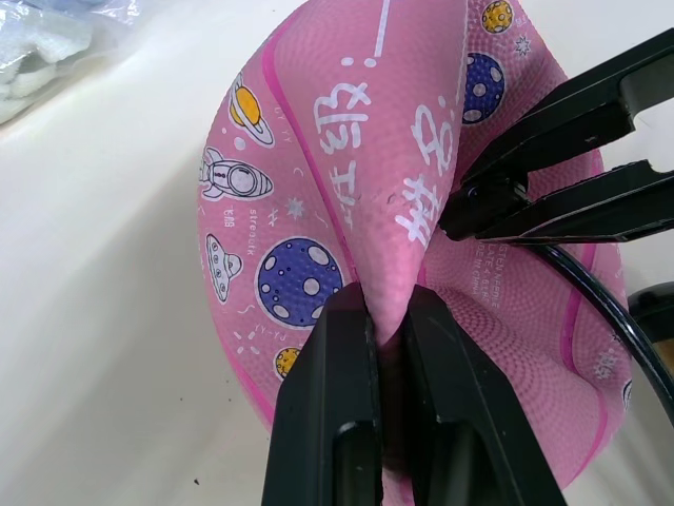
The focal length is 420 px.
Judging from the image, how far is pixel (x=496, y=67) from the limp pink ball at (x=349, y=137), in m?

0.085m.

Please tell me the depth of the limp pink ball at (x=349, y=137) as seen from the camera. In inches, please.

3.1in.

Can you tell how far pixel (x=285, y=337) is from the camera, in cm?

11.9cm.

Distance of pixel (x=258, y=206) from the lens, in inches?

4.8in.

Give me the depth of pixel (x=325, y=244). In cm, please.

11.6cm.

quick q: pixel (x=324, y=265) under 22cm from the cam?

Yes.

